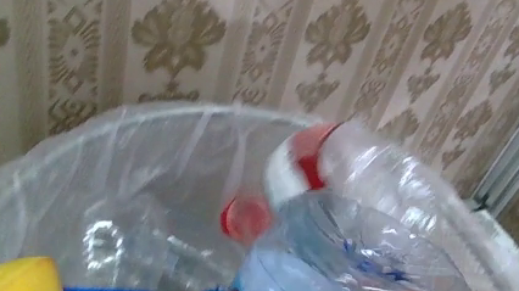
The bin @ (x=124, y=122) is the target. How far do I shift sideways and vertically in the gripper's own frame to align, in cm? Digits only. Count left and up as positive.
[9.4, -5.4]
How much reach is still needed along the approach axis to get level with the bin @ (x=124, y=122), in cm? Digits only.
16.5
